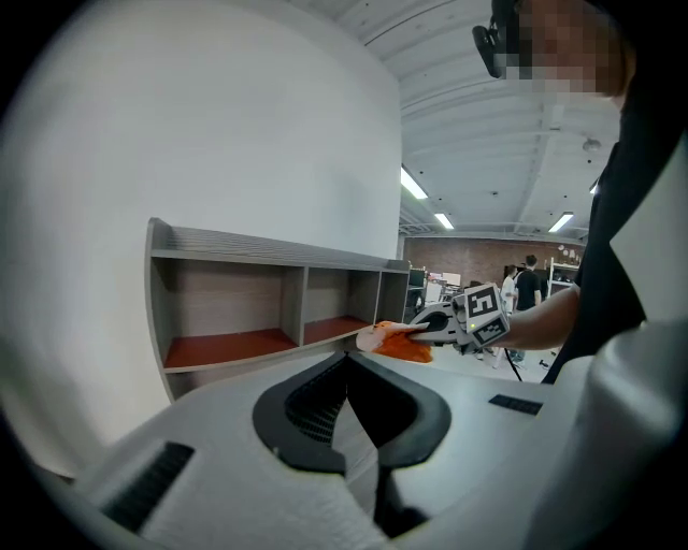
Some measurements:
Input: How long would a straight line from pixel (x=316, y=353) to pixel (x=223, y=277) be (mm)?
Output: About 441 millimeters apart.
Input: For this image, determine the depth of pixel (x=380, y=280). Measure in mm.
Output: The camera is 595 millimeters from pixel (x=380, y=280).
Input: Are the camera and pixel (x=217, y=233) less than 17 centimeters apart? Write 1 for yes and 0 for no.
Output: 0
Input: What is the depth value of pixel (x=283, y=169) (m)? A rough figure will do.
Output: Looks like 0.42 meters.
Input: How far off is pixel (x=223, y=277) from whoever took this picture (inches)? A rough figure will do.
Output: Around 14 inches.
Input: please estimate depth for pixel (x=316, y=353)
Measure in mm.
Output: It's about 600 millimeters away.
